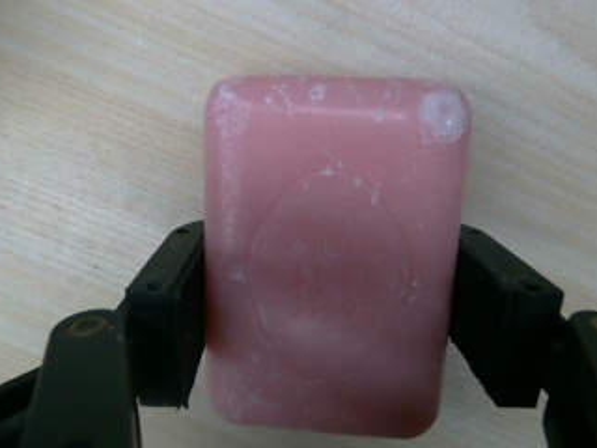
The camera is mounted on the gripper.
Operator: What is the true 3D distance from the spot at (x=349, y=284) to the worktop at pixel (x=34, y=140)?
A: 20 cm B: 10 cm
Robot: B
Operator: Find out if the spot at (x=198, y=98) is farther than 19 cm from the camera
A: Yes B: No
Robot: B
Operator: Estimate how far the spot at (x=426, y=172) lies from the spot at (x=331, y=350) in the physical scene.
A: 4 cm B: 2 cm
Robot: A
